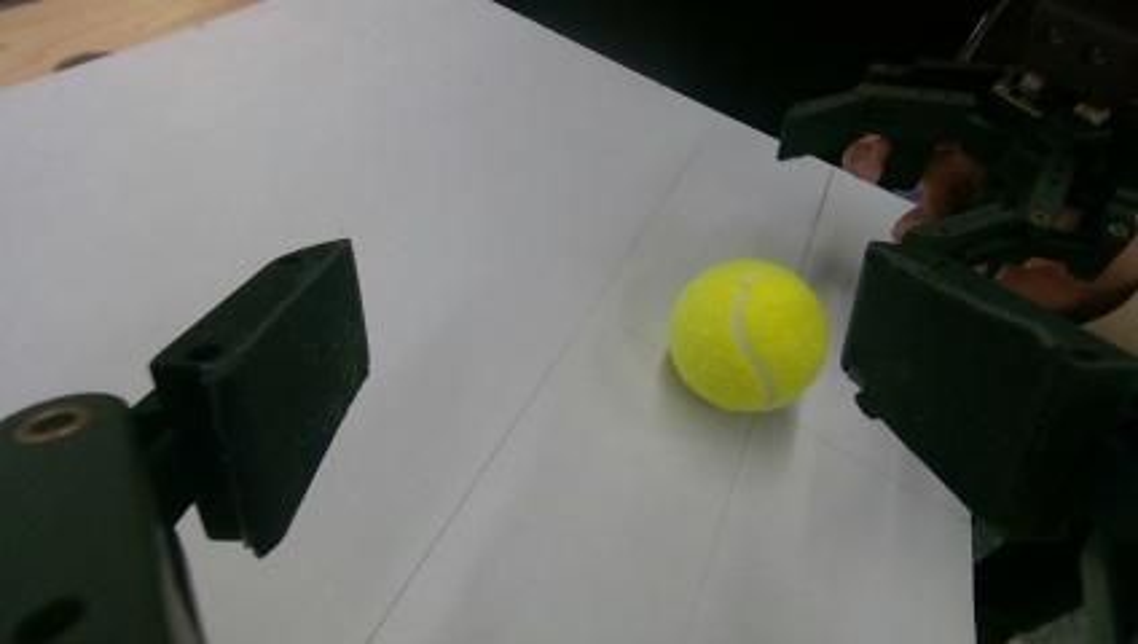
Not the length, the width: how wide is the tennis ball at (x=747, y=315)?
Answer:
6.2 cm
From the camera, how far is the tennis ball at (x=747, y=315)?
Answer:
22.7 cm
